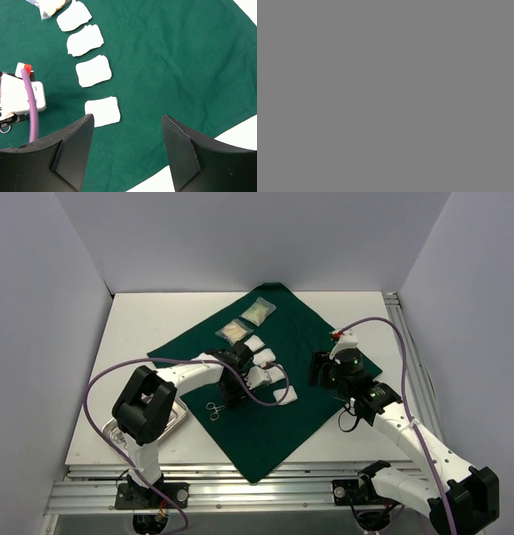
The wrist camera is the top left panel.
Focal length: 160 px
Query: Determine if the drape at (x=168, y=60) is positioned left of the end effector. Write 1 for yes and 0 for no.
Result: 0
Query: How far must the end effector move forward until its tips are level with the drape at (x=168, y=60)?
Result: 7 in or so.
